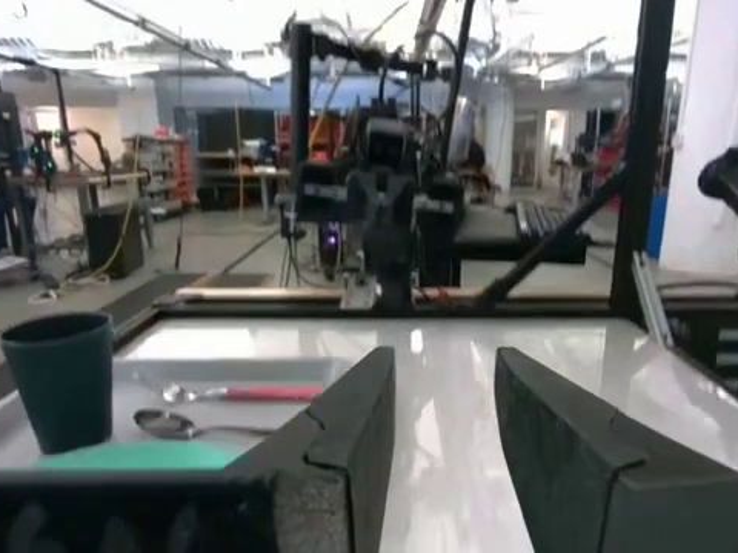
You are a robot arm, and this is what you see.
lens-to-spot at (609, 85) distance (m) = 4.72
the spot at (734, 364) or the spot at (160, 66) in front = spot at (734, 364)
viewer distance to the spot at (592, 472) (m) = 0.06
